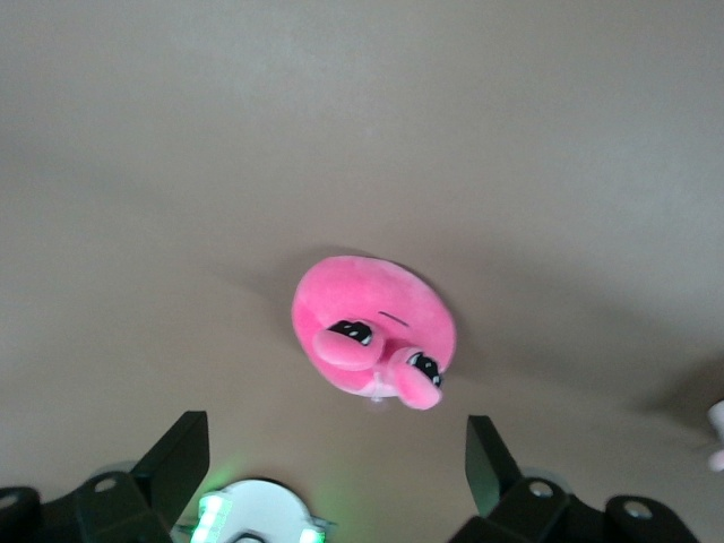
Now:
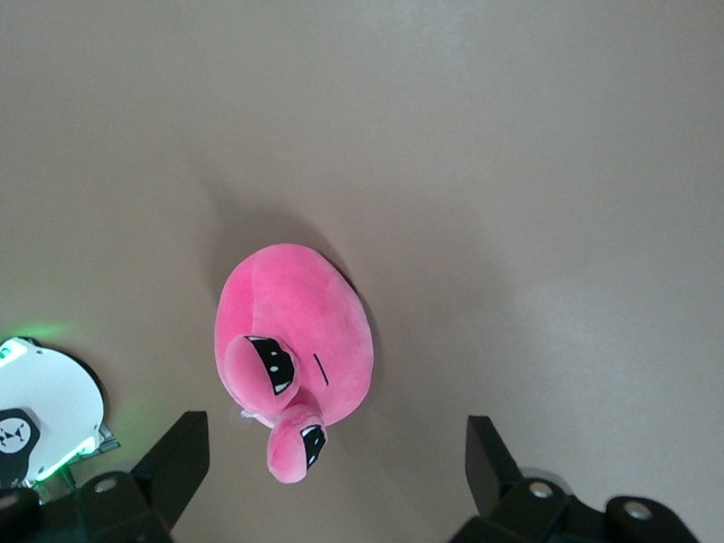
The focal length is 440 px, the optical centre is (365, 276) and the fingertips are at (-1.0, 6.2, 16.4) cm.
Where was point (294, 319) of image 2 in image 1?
[347, 300]
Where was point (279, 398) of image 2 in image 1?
[370, 347]
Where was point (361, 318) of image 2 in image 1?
[397, 269]
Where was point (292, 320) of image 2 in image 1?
[346, 302]
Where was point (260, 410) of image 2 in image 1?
[363, 363]
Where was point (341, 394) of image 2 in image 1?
[425, 327]
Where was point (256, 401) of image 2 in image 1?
[354, 358]
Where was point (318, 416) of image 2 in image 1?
[416, 348]
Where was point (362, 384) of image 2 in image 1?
[438, 312]
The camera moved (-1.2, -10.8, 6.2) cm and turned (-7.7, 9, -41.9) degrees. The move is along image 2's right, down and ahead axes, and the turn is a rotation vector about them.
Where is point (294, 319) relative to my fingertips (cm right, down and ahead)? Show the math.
Match in image 1: (347, 300)
Lens distortion: small
With the camera's turn undone = (347, 300) rotated by (7.7, -9, 41.9) degrees = (292, 202)
Parallax in y = 202 - 319 = -117 px
Pixels from centre = 202 - 276 = -74 px
Depth = (focal length * move down - pixels from centre * move ahead) / parallax = (440 * (-10.8) - (-74) * 6.2) / (-117) = (-4752 - (-458.8)) / (-117) = -4293.2 / (-117) = 36.7 cm
Right of the camera = (x - centre x) * depth / focal length = (294 - 365) * 36.7 / 440 = -5.9 cm
Down from the camera = (y - centre y) * depth / focal length = (319 - 276) * 36.7 / 440 = 3.6 cm
From the fingertips = (right, down, depth) - fingertips = (-5.9, 3.6, 36.7) - (-1.0, 6.2, 16.4) = (-4.9, -2.6, 20.3) cm
Would the fingertips close on that exact spot? no
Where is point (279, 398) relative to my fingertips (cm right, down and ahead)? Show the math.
Match in image 1: (370, 347)
Lens distortion: small
With the camera's turn undone = (370, 347) rotated by (7.7, -9, 41.9) degrees = (278, 254)
Parallax in y = 254 - 398 = -144 px
Pixels from centre = 254 - 276 = -22 px
Depth = (focal length * move down - pixels from centre * move ahead) / parallax = (440 * (-10.8) - (-22) * 6.2) / (-144) = (-4752 - (-136.4)) / (-144) = -4615.6 / (-144) = 32.1 cm
Right of the camera = (x - centre x) * depth / focal length = (279 - 365) * 32.1 / 440 = -6.3 cm
Down from the camera = (y - centre y) * depth / focal length = (398 - 276) * 32.1 / 440 = 8.9 cm
From the fingertips = (right, down, depth) - fingertips = (-6.3, 8.9, 32.1) - (-1.0, 6.2, 16.4) = (-5.3, 2.7, 15.7) cm
Would the fingertips close on that exact spot? no
